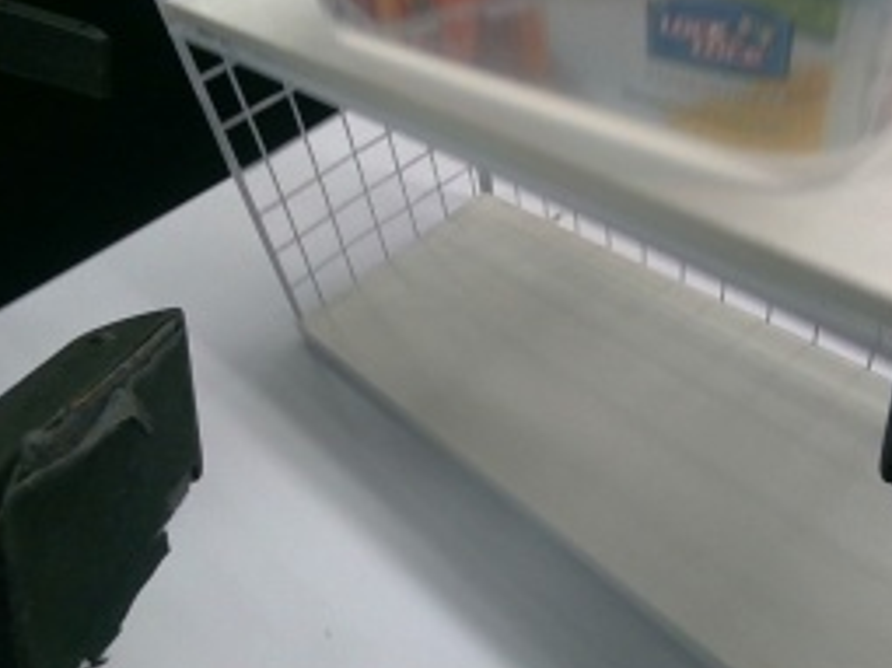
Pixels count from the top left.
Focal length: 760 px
If the robot was trying to centre the box at (750,8), did its aim overshoot to the right? -> No.
Where would you grab the box at (750,8), its right or left side, to pull it out toward the nearest side edge of the image? -> Right.
